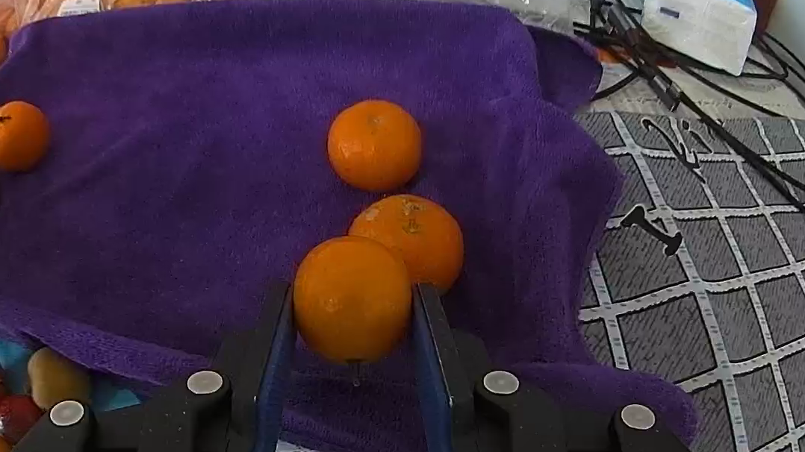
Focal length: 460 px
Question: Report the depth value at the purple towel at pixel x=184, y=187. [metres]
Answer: I'd estimate 0.204 metres.

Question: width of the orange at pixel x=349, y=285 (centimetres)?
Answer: Something like 2.7 centimetres.

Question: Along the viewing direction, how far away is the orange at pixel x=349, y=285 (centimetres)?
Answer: Close to 10.1 centimetres.

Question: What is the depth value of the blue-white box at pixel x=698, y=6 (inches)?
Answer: The camera is 9.2 inches from the blue-white box at pixel x=698, y=6.

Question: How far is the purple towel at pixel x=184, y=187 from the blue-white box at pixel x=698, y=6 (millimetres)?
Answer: I get 340 millimetres.

